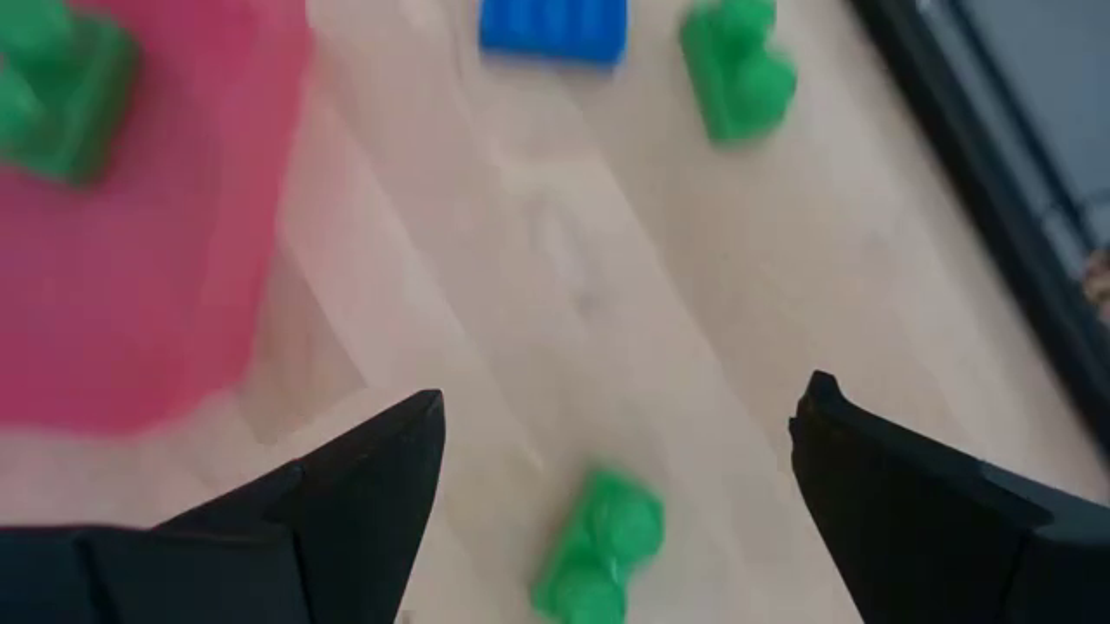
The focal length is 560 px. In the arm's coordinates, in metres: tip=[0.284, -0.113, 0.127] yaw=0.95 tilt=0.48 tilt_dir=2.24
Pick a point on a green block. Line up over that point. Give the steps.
Green block: at (597, 546)
Going straight down, the gripper lands at: (537, 387)
Error right in the image ≈ 0.021 m
Error up in the image ≈ -0.060 m
Image right, in the arm's axes = (cos(yaw), sin(yaw)) = (cos(0.95), sin(0.95)) = (0.582, 0.813)
Image up, in the arm's axes = (-sin(yaw), cos(yaw)) = (-0.813, 0.582)
Move = error right × image right + error up × image up = 0.021 × (0.582, 0.813) + (-0.060) × (-0.813, 0.582) = (0.061, -0.018) m
New position = tip + move = (0.284, -0.113) + (0.061, -0.018) = (0.345, -0.131) m
Length of the move = √(0.061² + (-0.018)²) = 0.064 m
Lined up to begin with (within 0.02 m)? 0.064 ≥ 0.02, so no
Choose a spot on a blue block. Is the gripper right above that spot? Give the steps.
Blue block: at (555, 26)
Going straight down, the gripper lands at: (537, 387)
Error right in the image ≈ 0.003 m
Error up in the image ≈ 0.154 m
Image right, in the arm's axes = (cos(yaw), sin(yaw)) = (cos(0.95), sin(0.95)) = (0.582, 0.813)
Image up, in the arm's axes = (-sin(yaw), cos(yaw)) = (-0.813, 0.582)
Move = error right × image right + error up × image up = 0.003 × (0.582, 0.813) + 0.154 × (-0.813, 0.582) = (-0.123, 0.092) m
New position = tip + move = (0.284, -0.113) + (-0.123, 0.092) = (0.161, -0.021) m
Length of the move = √((-0.123)² + 0.092²) = 0.154 m
Lined up (within 0.02 m)? 0.154 ≥ 0.02, so no
